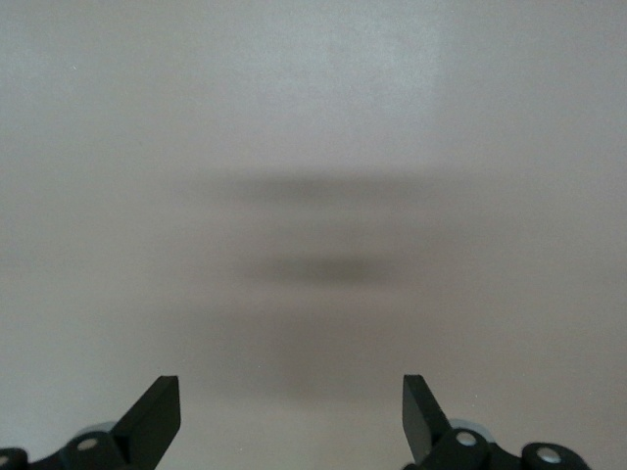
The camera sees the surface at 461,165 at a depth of 40.8 cm.
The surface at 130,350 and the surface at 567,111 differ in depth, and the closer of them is the surface at 567,111.
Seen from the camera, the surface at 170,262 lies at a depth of 46.5 cm.
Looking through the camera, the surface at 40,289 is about 49.0 cm away.
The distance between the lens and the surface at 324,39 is 37.9 cm.
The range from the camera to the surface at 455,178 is 41.2 cm.
